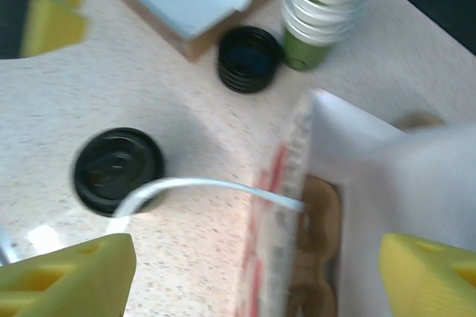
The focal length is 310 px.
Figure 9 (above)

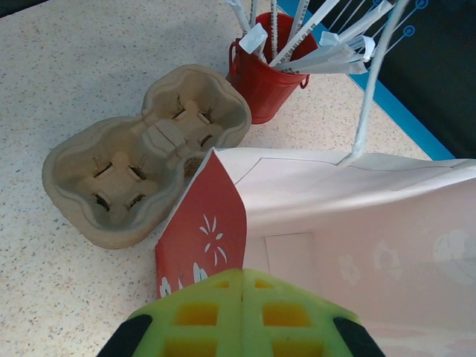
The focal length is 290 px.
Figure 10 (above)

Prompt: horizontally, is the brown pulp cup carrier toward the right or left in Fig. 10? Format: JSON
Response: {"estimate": "left"}

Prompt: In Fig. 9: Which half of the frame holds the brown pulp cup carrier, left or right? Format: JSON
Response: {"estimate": "right"}

